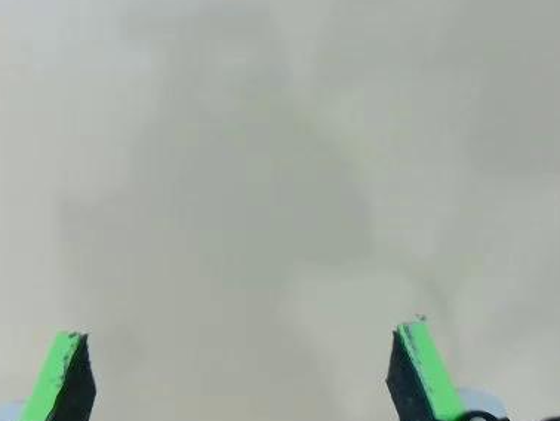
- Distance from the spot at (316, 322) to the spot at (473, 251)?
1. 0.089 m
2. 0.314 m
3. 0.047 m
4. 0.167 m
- 1. 0.089 m
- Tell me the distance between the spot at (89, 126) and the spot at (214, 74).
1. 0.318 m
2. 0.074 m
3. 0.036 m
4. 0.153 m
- 2. 0.074 m
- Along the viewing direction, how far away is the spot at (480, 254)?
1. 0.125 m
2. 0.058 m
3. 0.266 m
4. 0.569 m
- 3. 0.266 m
